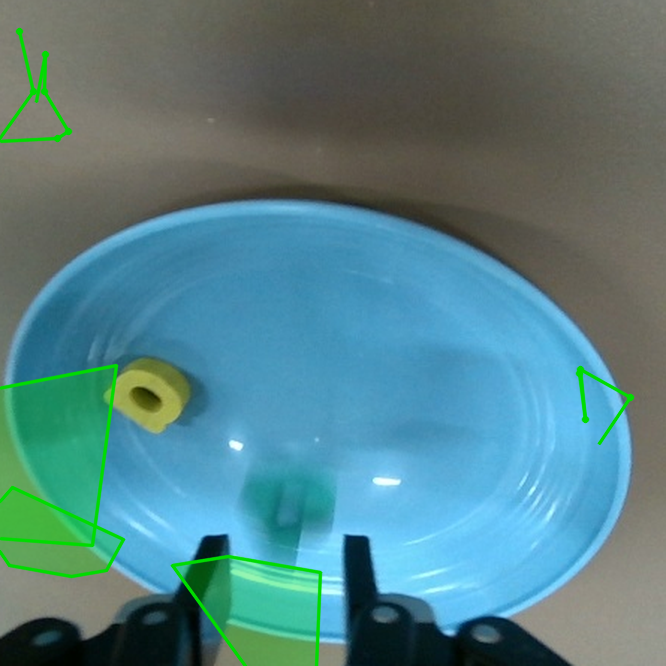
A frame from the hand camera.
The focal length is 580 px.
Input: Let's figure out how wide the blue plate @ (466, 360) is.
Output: 18.7cm
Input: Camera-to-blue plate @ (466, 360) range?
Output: 17.6cm
